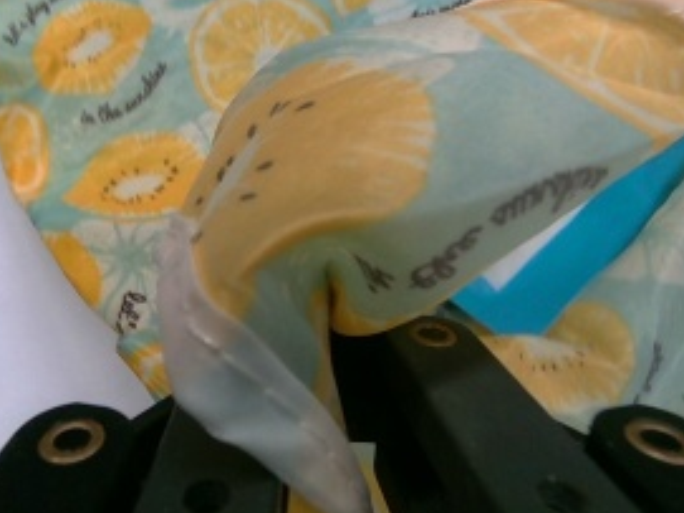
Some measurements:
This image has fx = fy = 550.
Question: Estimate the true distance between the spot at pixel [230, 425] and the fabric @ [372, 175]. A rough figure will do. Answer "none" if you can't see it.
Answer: Roughly 3 cm in a straight line.

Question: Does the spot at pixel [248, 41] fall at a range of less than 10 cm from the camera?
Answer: Nope

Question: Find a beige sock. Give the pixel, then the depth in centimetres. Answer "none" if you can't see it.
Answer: none

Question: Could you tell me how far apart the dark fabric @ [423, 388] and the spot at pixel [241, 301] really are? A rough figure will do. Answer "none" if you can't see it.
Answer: none

